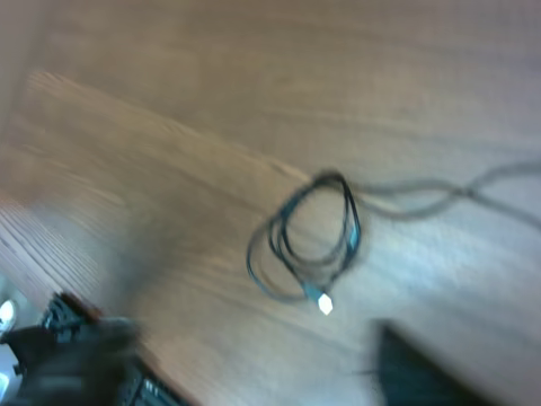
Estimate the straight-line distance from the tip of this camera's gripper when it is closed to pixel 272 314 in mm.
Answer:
414

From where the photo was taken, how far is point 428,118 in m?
0.46

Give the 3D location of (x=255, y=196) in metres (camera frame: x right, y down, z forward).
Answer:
(-0.022, -0.009, 0.533)

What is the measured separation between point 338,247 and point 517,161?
22.2cm

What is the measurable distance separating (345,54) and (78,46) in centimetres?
59.0

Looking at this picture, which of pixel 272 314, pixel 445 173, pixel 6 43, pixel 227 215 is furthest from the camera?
pixel 6 43

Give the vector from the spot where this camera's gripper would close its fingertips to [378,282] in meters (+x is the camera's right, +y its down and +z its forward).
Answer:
(0.133, 0.062, 0.352)

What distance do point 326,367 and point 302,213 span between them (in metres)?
0.20

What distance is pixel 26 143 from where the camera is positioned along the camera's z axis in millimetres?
780

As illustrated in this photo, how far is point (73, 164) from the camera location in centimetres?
70.5

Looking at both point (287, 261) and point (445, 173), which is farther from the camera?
point (287, 261)

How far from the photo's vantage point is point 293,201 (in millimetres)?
509

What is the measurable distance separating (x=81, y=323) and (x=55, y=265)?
0.15 meters

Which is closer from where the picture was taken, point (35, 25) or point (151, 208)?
point (151, 208)

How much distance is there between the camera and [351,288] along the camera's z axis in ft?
1.50

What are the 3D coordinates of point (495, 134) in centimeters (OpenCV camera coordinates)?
(25.8, -7.8, 42.5)

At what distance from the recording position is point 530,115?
0.41m

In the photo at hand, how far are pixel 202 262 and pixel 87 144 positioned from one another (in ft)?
1.18

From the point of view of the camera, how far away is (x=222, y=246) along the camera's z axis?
0.54m

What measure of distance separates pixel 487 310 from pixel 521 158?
6.74 inches

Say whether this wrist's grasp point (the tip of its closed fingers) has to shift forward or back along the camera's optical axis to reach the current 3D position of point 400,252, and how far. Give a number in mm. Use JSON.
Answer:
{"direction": "forward", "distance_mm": 348}

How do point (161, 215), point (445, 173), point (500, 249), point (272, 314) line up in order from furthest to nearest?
point (161, 215) → point (272, 314) → point (445, 173) → point (500, 249)

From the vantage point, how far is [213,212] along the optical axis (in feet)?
1.83

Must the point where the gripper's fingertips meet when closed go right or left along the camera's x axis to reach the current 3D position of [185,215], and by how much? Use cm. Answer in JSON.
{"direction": "left", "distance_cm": 13.2}

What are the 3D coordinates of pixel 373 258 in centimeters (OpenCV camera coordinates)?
(12.6, 6.8, 45.3)

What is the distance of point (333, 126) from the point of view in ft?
1.66

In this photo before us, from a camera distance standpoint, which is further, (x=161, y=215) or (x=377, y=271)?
(x=161, y=215)
